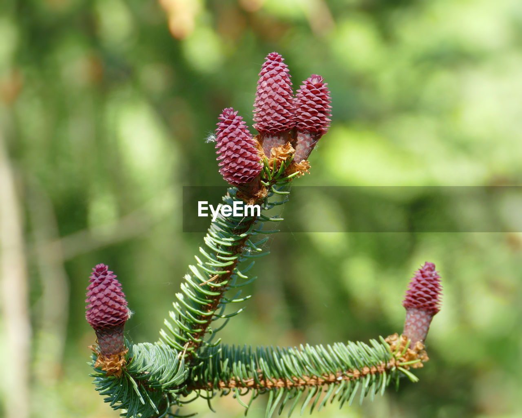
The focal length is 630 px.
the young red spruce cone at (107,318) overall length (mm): 45
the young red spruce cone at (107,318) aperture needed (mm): 17
